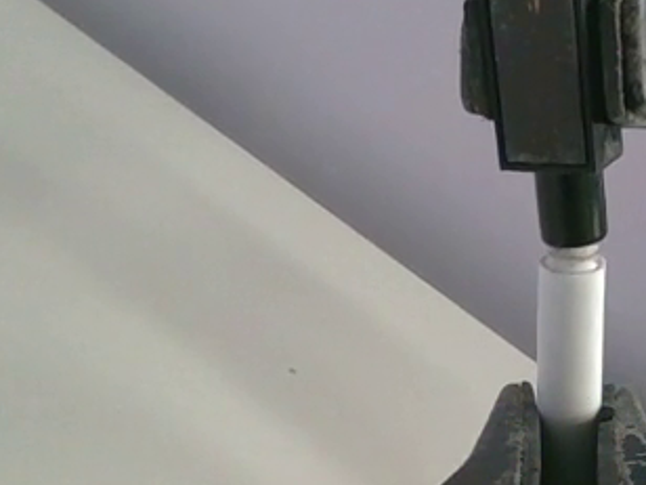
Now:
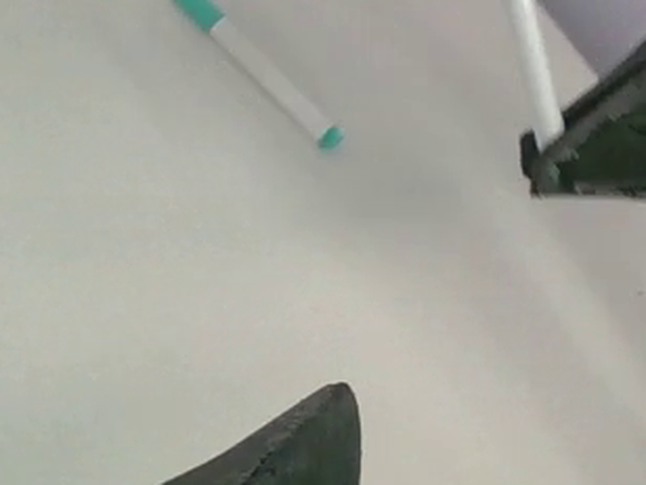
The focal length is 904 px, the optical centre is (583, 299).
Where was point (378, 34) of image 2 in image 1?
out of view
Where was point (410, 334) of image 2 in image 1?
out of view
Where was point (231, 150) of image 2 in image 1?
out of view
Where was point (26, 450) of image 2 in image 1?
out of view
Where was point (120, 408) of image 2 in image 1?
out of view
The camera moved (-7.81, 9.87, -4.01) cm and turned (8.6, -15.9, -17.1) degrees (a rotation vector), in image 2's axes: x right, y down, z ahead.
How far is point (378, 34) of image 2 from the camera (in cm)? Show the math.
In image 1: out of view, so can't triangulate
Depth by eye ≈ 60.7 cm
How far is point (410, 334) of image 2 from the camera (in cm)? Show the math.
In image 1: out of view, so can't triangulate
Depth by eye ≈ 44.6 cm
